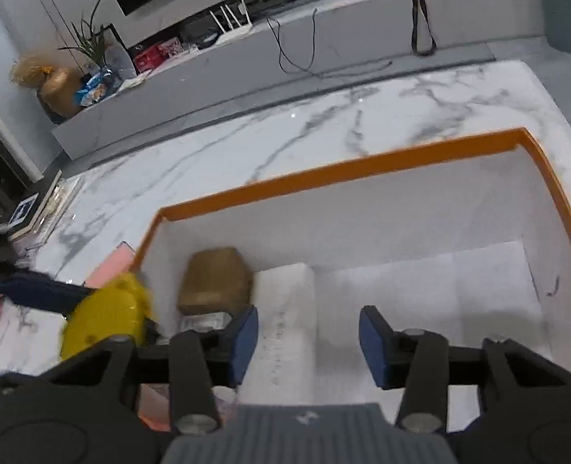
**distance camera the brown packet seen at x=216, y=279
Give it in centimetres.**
31.0 centimetres

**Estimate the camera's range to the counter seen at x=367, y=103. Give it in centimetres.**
53.4 centimetres

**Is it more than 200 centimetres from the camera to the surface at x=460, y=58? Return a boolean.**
false

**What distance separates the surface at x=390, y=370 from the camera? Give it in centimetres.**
9.3 centimetres

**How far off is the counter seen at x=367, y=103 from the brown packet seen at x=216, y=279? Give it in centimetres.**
36.4 centimetres

